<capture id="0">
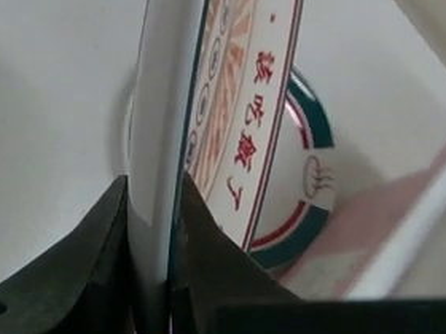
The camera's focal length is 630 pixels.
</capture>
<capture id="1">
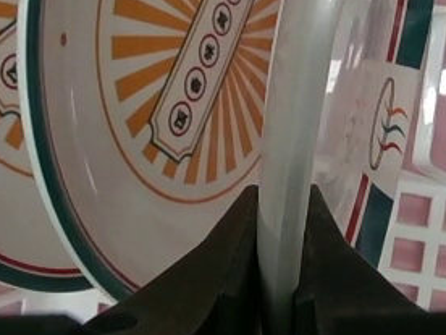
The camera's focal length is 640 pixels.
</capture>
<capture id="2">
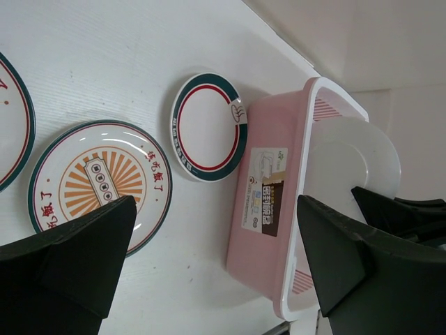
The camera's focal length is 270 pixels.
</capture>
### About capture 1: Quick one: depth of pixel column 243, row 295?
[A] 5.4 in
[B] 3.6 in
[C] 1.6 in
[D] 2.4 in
[B]

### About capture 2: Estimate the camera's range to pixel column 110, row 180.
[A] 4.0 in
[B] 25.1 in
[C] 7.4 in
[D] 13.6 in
[D]

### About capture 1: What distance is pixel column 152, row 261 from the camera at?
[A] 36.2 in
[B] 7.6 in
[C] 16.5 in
[B]

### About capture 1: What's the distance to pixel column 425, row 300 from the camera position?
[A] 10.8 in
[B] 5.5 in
[A]

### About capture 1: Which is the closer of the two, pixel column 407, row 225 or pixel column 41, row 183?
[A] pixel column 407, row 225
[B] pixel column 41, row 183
[B]

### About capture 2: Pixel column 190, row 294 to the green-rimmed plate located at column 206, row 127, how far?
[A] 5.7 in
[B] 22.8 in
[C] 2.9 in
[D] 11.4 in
[D]

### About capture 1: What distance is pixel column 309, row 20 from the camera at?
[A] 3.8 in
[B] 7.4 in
[A]

